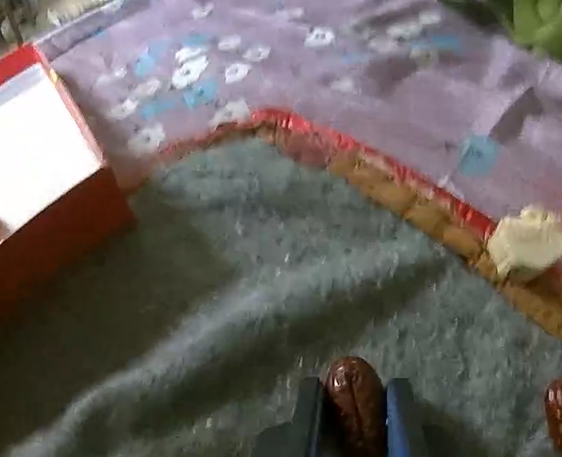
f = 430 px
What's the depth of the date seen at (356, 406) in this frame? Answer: 4.2 inches.
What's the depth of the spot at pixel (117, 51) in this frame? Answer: 12.1 inches.
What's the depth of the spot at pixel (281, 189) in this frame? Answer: 6.5 inches.
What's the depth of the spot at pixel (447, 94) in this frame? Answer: 8.5 inches.
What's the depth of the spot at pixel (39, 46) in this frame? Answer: 13.2 inches.
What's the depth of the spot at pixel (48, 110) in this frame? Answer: 9.9 inches.
